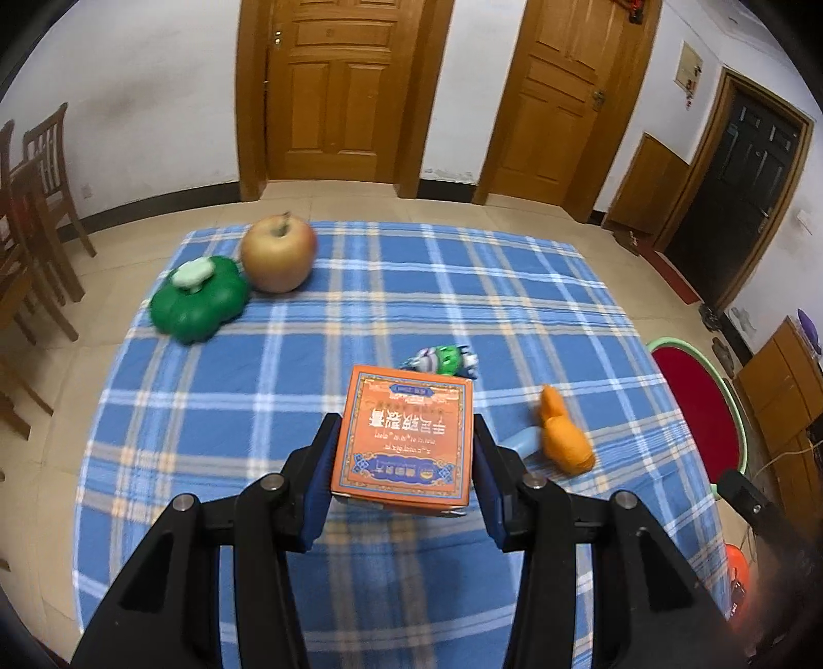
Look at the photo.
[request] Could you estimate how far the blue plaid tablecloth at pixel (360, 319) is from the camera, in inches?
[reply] Approximately 10.2 inches.
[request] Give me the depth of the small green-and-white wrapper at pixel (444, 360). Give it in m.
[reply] It's about 0.222 metres away.
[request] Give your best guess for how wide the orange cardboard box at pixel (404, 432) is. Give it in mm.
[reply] About 44 millimetres across.
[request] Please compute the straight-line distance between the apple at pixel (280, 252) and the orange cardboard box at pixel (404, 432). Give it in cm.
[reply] Somewhere around 19.0 centimetres.
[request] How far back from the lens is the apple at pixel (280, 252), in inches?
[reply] Roughly 9.0 inches.
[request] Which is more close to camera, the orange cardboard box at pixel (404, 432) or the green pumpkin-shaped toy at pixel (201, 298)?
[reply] The orange cardboard box is nearer the lens.
